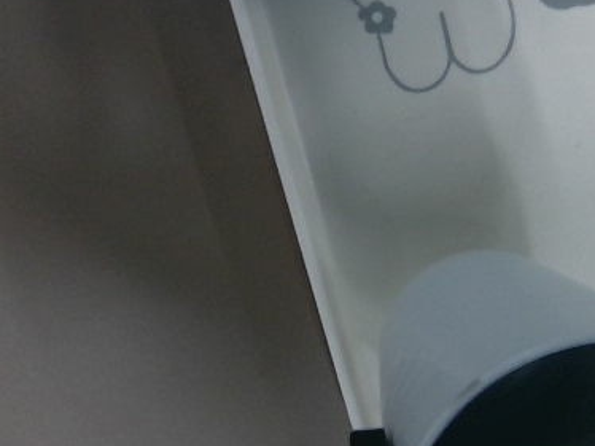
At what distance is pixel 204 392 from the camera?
22.5 centimetres

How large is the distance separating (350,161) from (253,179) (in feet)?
0.096

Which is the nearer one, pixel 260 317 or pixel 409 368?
pixel 409 368

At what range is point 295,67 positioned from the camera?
0.212 m

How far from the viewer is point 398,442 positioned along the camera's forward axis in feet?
0.474

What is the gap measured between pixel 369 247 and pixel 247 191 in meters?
0.041

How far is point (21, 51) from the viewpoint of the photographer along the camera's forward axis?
204 millimetres

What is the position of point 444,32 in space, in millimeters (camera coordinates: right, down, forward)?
(43, -56, 215)

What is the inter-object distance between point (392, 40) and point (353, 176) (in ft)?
0.135

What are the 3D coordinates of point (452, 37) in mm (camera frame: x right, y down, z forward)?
(46, -55, 215)

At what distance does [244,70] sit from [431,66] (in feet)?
0.181

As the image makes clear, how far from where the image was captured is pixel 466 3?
0.703 ft

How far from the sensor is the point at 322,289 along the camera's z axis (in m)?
0.218

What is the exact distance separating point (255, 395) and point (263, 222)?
54 millimetres

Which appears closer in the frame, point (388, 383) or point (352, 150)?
point (388, 383)

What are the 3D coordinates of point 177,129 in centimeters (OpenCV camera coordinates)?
(-3.4, -2.7, 21.2)

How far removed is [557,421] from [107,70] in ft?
0.543

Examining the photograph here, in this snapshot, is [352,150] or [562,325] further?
[352,150]

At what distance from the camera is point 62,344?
0.218 meters

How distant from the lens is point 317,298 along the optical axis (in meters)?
0.219

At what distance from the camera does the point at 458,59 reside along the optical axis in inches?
8.53
